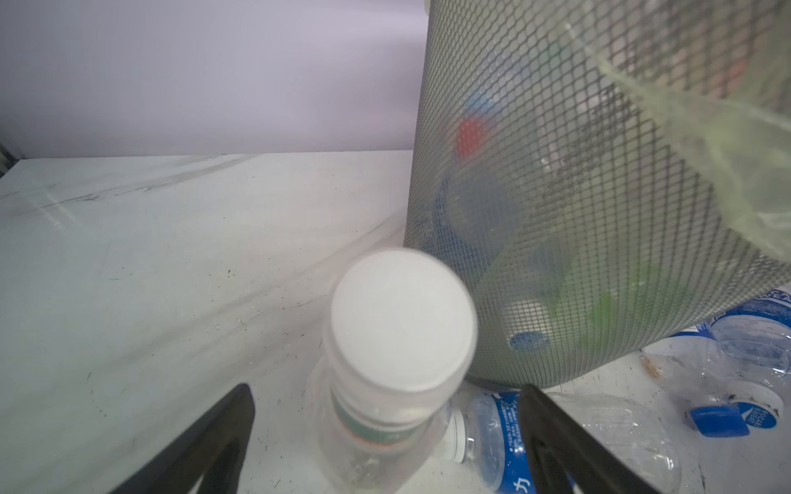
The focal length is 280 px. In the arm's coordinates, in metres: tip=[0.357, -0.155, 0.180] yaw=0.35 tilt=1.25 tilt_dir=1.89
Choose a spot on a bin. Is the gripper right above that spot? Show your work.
Bin: pixel (600, 192)
Spot straight below the gripper: (385, 403)
Error right in the image: about 0.076 m
Error up in the image: about 0.053 m
Image right, in the arm's axes = (cos(yaw), sin(yaw)) = (cos(0.35), sin(0.35)) = (0.939, 0.343)
Image up, in the arm's axes = (-sin(yaw), cos(yaw)) = (-0.343, 0.939)
Move = error right * image right + error up * image up = 0.076 * (0.939, 0.343) + 0.053 * (-0.343, 0.939) = (0.053, 0.076) m
Goal = tip + move = (0.357, -0.155) + (0.053, 0.076) = (0.410, -0.079) m
Distance to move = sqrt(0.053^2 + 0.076^2) = 0.093 m
Lined up (within 0.02 m)? 0.093 >= 0.02, so no
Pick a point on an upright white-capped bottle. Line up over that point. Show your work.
Upright white-capped bottle: pixel (402, 325)
Spot straight below the gripper: (385, 403)
Error right in the image: about 0.000 m
Error up in the image: about 0.004 m
Image right, in the arm's axes = (cos(yaw), sin(yaw)) = (cos(0.35), sin(0.35)) = (0.939, 0.343)
Image up, in the arm's axes = (-sin(yaw), cos(yaw)) = (-0.343, 0.939)
Move = error right * image right + error up * image up = 0.000 * (0.939, 0.343) + 0.004 * (-0.343, 0.939) = (-0.001, 0.004) m
Goal = tip + move = (0.357, -0.155) + (-0.001, 0.004) = (0.356, -0.151) m
Distance to move = sqrt((-0.001)^2 + 0.004^2) = 0.004 m
Lined up to begin with (within 0.02 m)? 0.004 < 0.02, so yes
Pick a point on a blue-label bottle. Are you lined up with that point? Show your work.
Blue-label bottle: pixel (505, 436)
Spot straight below the gripper: (385, 403)
Error right in the image: about 0.089 m
Error up in the image: about 0.012 m (measured parallel to the ground, though from here the point appears below the landing spot)
Image right, in the arm's axes = (cos(yaw), sin(yaw)) = (cos(0.35), sin(0.35)) = (0.939, 0.343)
Image up, in the arm's axes = (-sin(yaw), cos(yaw)) = (-0.343, 0.939)
Move = error right * image right + error up * image up = 0.089 * (0.939, 0.343) + 0.012 * (-0.343, 0.939) = (0.079, 0.042) m
Goal = tip + move = (0.357, -0.155) + (0.079, 0.042) = (0.436, -0.113) m
Distance to move = sqrt(0.079^2 + 0.042^2) = 0.089 m
Lined up (within 0.02 m)? 0.089 >= 0.02, so no
